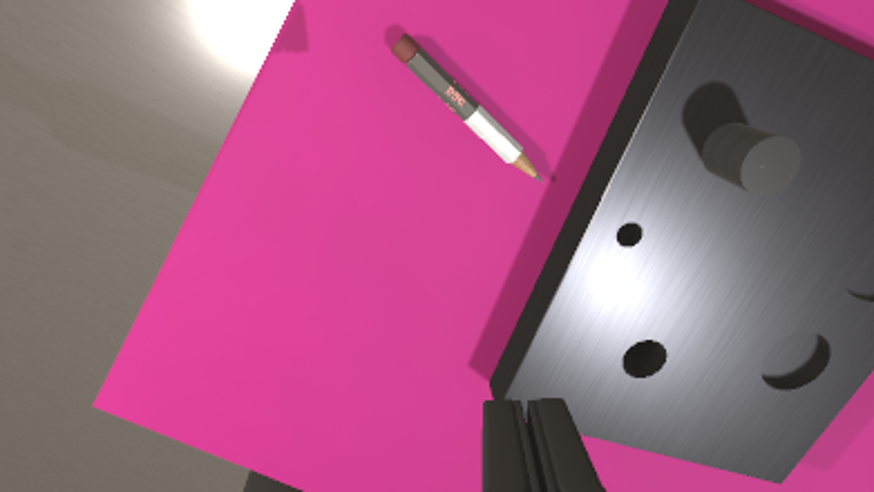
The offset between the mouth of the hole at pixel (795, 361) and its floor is 0.8 centimeters.
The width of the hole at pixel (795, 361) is 3.5 centimeters.
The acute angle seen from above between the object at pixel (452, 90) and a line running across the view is 43 deg.
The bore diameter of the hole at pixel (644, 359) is 2.2 centimeters.
